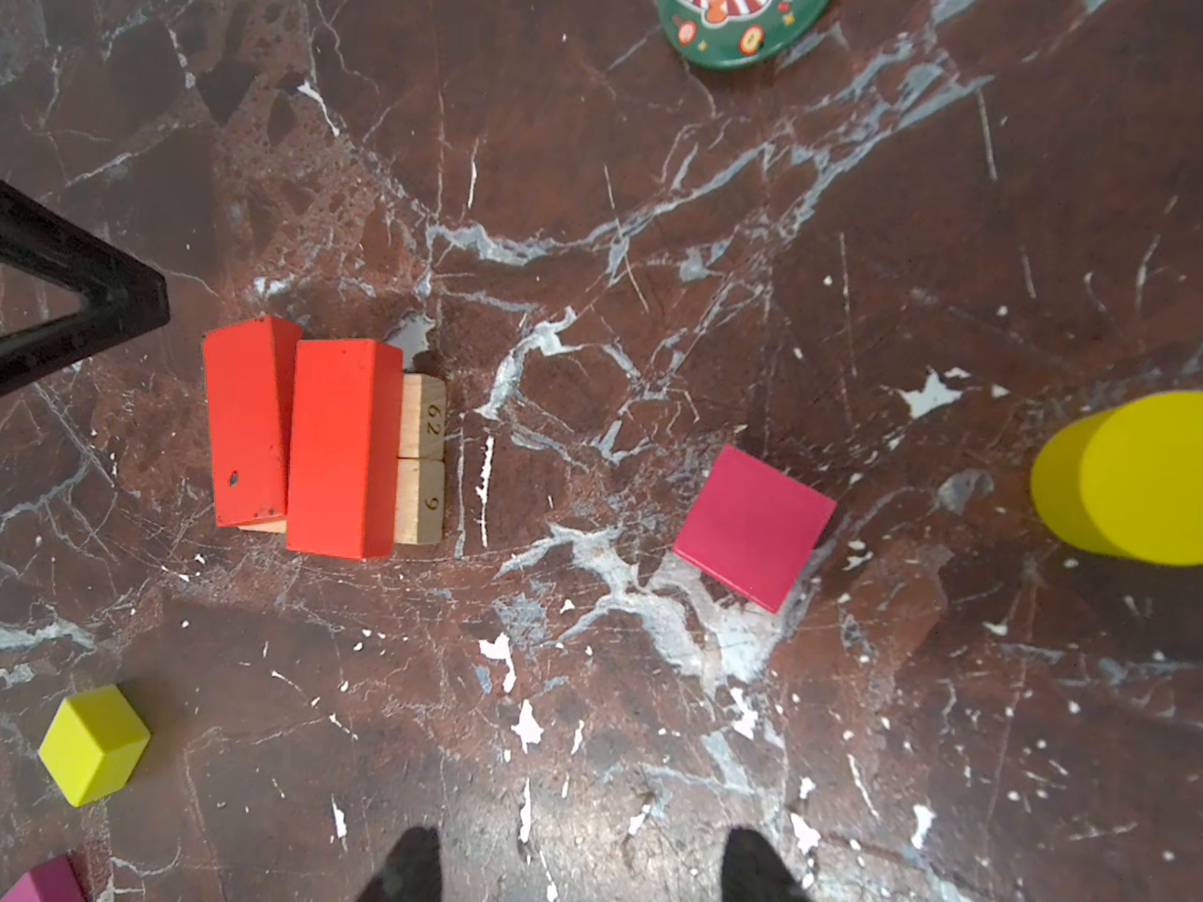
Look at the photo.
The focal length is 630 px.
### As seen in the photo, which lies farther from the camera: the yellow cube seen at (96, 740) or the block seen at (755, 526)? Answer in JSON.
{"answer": "yellow cube"}

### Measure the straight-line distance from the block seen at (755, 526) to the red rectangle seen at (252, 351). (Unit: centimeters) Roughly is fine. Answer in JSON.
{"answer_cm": 16}

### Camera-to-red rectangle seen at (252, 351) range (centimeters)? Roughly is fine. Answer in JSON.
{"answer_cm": 20}

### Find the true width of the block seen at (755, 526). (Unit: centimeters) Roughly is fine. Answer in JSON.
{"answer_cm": 3}

